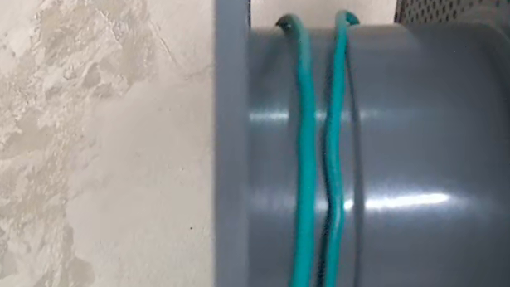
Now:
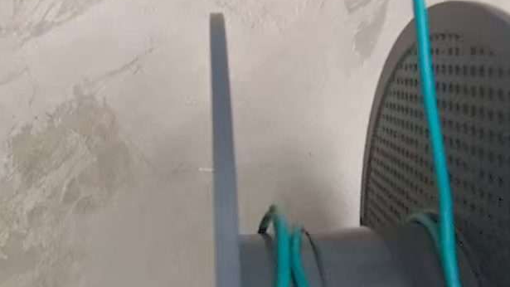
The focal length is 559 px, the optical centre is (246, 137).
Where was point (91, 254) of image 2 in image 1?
[103, 143]
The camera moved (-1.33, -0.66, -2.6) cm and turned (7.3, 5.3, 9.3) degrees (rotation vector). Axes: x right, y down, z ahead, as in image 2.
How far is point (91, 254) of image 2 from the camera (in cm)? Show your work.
Match in image 1: (103, 143)
Lens distortion: small, but non-square pixels can throw off triangulation
Depth by eye ~ 32.9 cm
